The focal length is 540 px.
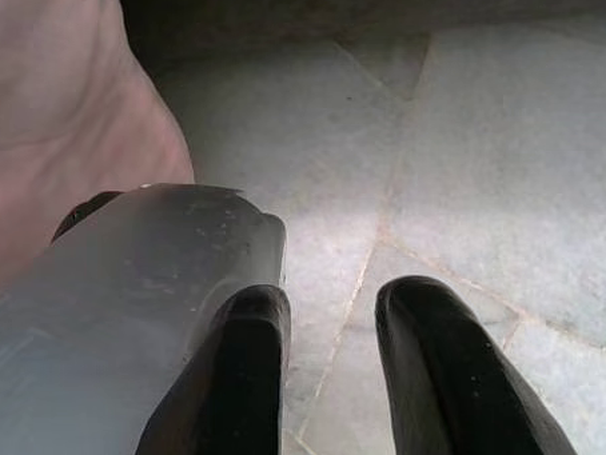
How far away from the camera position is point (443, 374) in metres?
0.067

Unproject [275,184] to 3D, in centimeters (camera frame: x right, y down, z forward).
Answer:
(-2.6, -4.0, 51.2)

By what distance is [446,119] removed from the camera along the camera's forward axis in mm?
529

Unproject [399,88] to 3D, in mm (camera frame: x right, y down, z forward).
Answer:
(94, -134, 533)

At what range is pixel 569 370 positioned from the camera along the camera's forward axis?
0.481 m

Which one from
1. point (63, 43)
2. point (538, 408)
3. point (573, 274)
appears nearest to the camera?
point (538, 408)

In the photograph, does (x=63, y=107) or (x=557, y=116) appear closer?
(x=63, y=107)

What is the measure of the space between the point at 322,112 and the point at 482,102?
0.156 m

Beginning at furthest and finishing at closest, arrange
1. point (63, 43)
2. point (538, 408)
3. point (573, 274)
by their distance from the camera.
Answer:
1. point (573, 274)
2. point (63, 43)
3. point (538, 408)

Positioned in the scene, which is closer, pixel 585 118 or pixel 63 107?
pixel 63 107

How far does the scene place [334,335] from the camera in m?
0.492

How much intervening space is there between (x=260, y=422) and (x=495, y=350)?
0.034m

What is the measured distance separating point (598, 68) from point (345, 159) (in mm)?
263

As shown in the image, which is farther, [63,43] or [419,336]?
[63,43]

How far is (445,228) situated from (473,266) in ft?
0.141

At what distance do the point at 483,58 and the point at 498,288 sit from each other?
226mm

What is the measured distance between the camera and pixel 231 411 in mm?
60

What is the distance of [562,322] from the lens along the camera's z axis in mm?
491

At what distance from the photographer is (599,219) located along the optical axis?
1.670 feet

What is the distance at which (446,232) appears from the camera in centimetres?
50.9

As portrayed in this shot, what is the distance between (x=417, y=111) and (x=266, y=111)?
0.146 metres

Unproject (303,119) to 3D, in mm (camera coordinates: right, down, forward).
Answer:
(0, -103, 524)

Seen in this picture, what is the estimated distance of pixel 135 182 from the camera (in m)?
0.324
